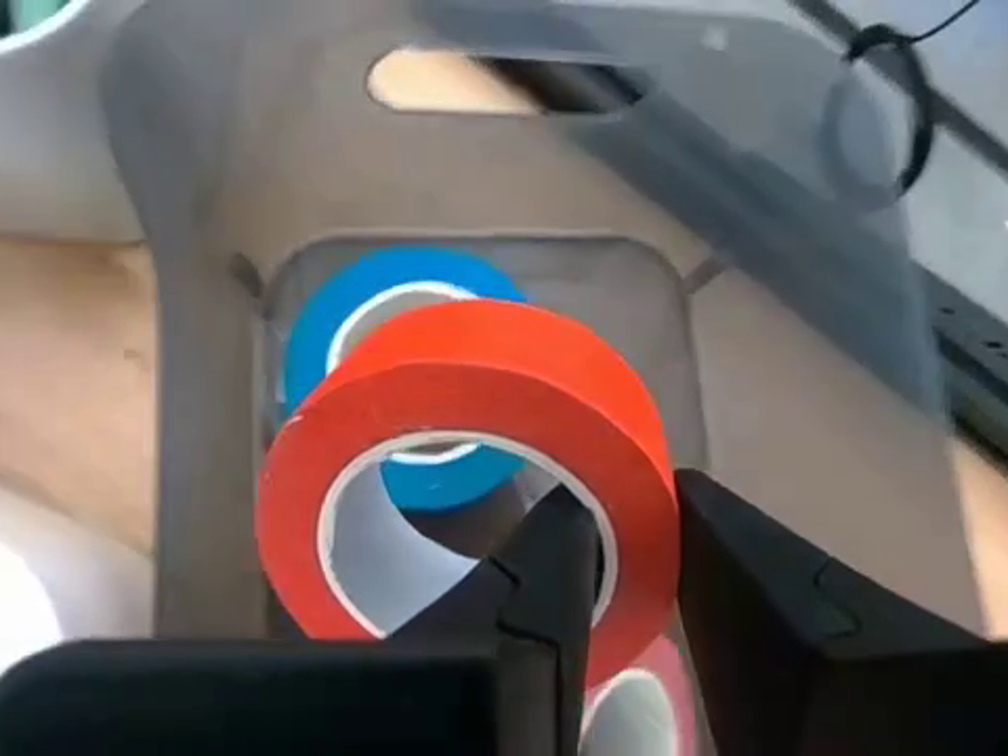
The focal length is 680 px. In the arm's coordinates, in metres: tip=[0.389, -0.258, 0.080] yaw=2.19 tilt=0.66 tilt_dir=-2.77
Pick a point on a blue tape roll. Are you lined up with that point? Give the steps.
Blue tape roll: pixel (437, 481)
Going straight down, the gripper lands at: (629, 498)
Gap right in the image ~ -0.030 m
Gap up in the image ~ 0.008 m
Image right, in the arm's axes = (cos(yaw), sin(yaw)) = (cos(2.19), sin(2.19)) = (-0.580, 0.814)
Image up, in the arm's axes = (-sin(yaw), cos(yaw)) = (-0.814, -0.580)
Move = gap right * image right + gap up * image up = -0.030 * (-0.580, 0.814) + 0.008 * (-0.814, -0.580) = (0.011, -0.029) m
New position = tip + move = (0.389, -0.258) + (0.011, -0.029) = (0.400, -0.287) m
Distance to move = sqrt(0.011**2 + (-0.029)**2) = 0.031 m
Lined up (within 0.02 m)? 0.031 >= 0.02, so no
